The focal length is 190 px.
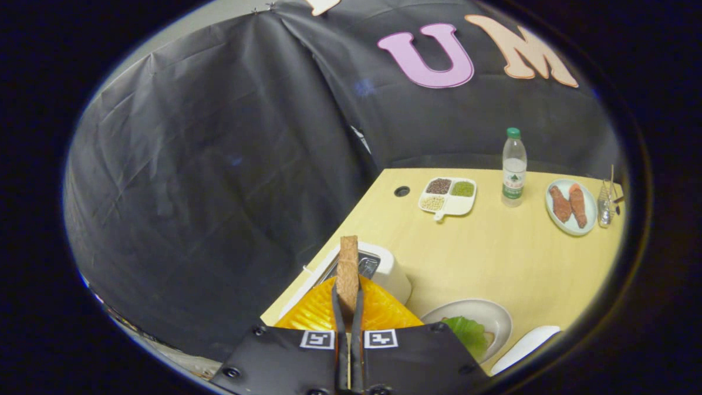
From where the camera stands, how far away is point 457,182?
522mm

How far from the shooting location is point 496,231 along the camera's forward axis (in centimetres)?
34.9

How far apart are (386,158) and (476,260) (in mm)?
633

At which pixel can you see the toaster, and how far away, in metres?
[383, 267], 0.239 metres

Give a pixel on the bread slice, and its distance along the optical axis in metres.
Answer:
[348, 273], 0.120 metres

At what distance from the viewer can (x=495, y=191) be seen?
44.0 centimetres

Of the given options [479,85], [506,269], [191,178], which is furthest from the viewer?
[191,178]

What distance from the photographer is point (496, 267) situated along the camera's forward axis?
28.5 cm

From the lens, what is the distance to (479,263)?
0.32 meters

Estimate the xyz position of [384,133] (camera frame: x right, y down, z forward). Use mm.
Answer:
(138, -306, 754)

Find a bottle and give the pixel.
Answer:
[513,168]

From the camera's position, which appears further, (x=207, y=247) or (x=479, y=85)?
(x=207, y=247)

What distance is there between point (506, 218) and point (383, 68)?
661mm

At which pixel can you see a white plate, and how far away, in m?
(486,311), 0.209 m

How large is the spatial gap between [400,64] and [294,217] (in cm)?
77.5

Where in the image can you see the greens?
[468, 333]

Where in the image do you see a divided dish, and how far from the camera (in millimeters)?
[448, 196], 496 millimeters

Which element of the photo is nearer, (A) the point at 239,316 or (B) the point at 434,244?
(B) the point at 434,244

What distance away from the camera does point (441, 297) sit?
0.30 m

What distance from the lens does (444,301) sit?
286mm

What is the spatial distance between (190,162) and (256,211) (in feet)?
1.08

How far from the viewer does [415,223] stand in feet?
1.62

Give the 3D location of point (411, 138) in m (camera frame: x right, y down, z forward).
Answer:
(0.239, -0.270, 0.702)
